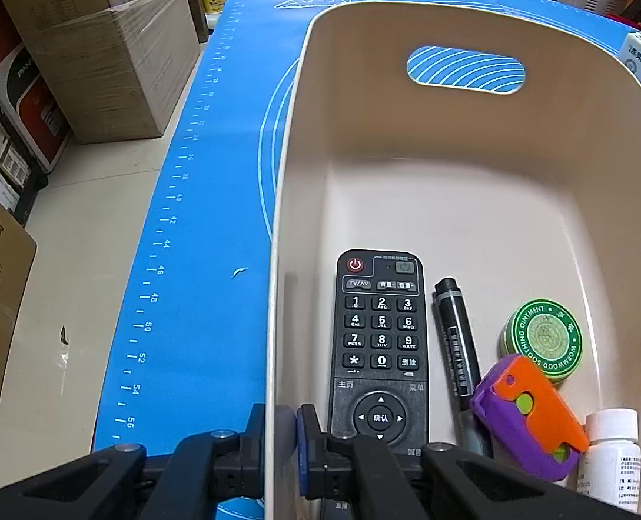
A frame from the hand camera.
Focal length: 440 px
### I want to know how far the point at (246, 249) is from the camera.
278 mm

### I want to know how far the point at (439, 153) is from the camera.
305 mm

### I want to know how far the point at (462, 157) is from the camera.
305 mm

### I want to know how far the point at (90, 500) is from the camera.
58 mm

